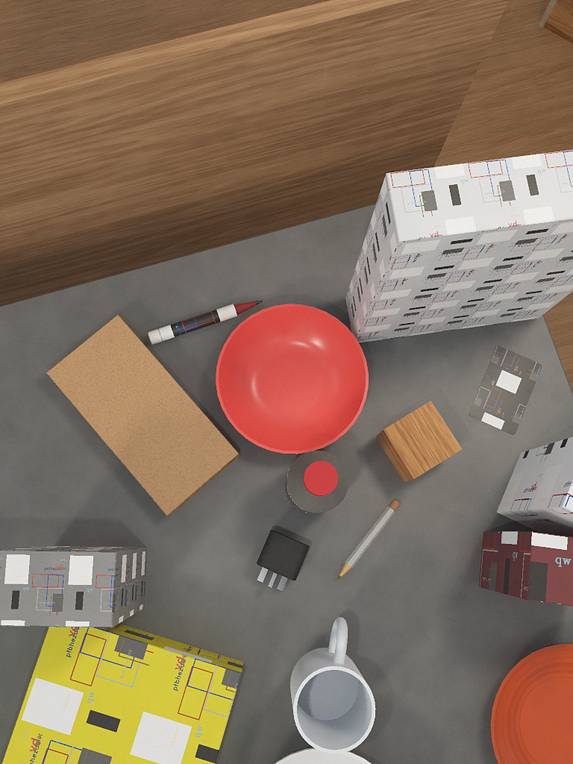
In this picture, how far from the camera is the block located at (418, 442)? Roughly is fine. 76 cm.
Find the distance between the box located at (71, 586) and the camera. Roughly is fine. 63 cm.
How far into the scene is point (465, 611), counting from the camera? Roughly is fine. 79 cm.
Taking depth into account, what's the distance between point (395, 184) and point (550, 523)? Roughly is fine. 37 cm.
